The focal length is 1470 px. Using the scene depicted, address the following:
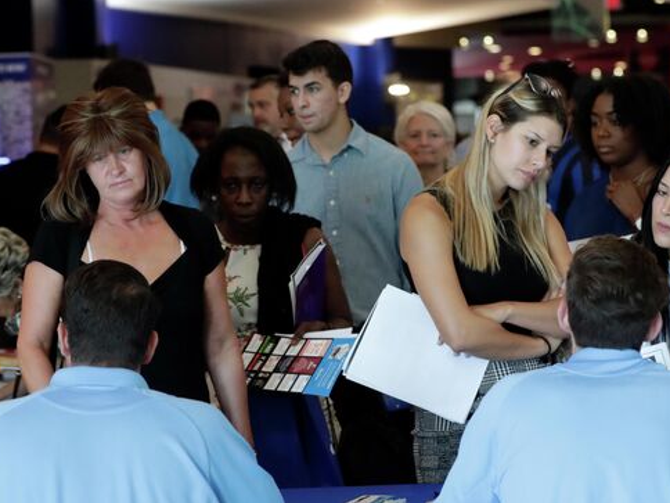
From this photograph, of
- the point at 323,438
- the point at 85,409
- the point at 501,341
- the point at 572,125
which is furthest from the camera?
the point at 572,125

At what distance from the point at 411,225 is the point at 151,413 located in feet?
3.80

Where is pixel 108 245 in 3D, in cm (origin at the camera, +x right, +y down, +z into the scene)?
(-50, -1, 324)

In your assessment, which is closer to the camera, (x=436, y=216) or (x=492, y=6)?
(x=436, y=216)

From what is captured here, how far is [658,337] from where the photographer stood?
3423 millimetres

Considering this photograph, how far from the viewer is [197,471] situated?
2.27 meters

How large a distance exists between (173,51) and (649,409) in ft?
41.5

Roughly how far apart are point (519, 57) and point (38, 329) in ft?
89.8

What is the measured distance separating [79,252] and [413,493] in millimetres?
888

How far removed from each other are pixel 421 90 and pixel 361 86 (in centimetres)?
80

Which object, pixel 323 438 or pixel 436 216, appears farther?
pixel 323 438

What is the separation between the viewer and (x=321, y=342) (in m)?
3.68

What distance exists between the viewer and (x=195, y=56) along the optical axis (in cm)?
1521

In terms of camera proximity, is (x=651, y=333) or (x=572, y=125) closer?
(x=651, y=333)

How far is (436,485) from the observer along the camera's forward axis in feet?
10.6

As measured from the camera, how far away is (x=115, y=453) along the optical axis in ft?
7.31

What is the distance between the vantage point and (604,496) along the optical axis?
226cm

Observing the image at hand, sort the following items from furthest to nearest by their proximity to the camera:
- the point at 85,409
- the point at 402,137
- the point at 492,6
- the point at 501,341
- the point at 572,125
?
1. the point at 492,6
2. the point at 402,137
3. the point at 572,125
4. the point at 501,341
5. the point at 85,409

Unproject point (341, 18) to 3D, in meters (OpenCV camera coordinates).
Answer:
(0.08, -2.85, 18.05)

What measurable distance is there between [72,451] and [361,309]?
2.47 meters

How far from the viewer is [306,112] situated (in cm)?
465

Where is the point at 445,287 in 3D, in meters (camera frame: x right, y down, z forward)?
(0.24, 0.08, 3.23)

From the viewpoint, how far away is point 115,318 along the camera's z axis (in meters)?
2.36
